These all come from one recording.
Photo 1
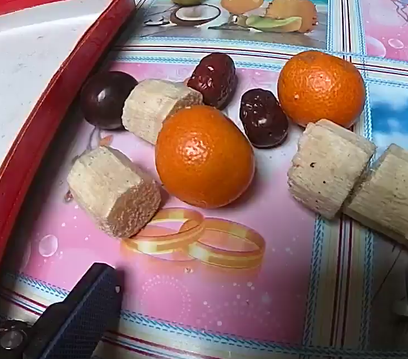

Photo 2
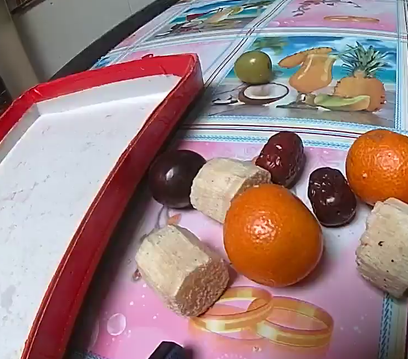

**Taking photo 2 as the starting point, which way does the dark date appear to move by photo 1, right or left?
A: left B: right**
A: left

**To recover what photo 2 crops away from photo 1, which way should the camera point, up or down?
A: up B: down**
B: down

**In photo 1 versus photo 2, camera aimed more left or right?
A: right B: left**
A: right

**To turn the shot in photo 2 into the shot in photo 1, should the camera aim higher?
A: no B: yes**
A: no

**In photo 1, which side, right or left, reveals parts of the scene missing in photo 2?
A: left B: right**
B: right

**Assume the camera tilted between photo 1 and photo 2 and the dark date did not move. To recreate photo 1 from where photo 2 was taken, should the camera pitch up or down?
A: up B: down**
B: down

